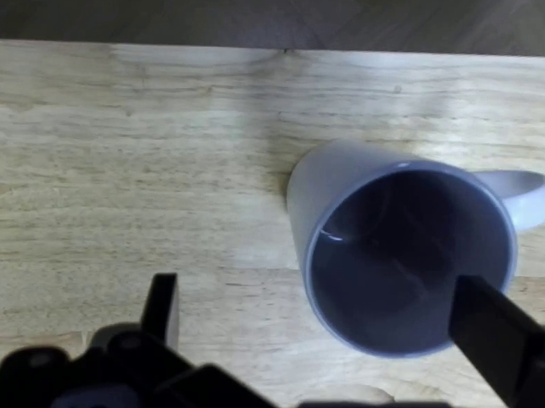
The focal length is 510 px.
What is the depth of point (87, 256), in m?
0.339
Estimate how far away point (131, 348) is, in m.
0.113
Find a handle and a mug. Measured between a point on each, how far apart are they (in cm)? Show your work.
Handle: at (521, 186), depth ≈ 22.6 cm
Mug: at (406, 223), depth ≈ 29.3 cm
Gap in the image plane ≈ 3.1 cm
Depth gap = 29.3 - 22.6 = 6.7 cm
Total distance = sqrt(gap in the image plane^2 + depth gap^2) = sqrt(3.1^2 + 6.7^2) = 7.4 cm
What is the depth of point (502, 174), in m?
0.243
